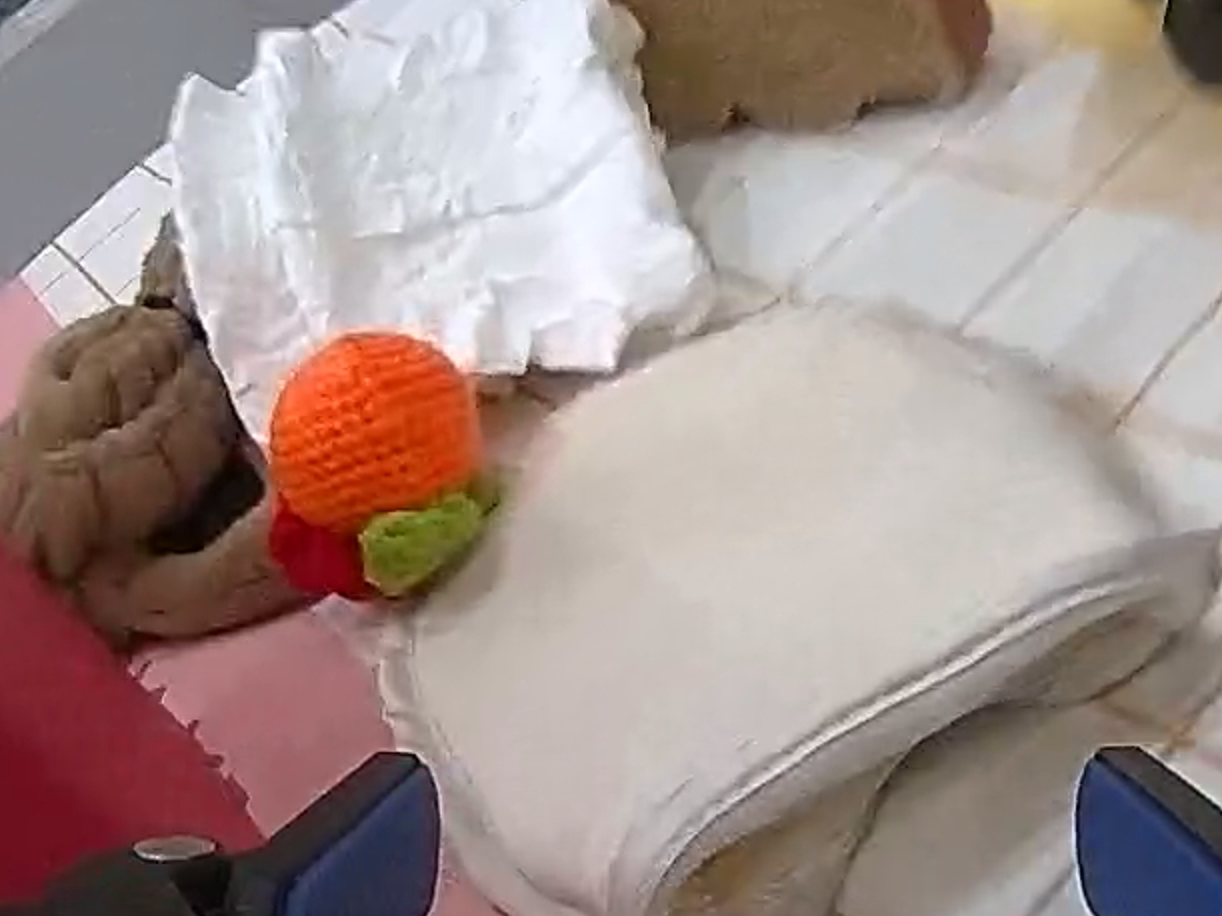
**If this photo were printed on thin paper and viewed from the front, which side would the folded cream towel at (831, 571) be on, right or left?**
right

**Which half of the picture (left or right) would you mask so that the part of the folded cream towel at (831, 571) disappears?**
right

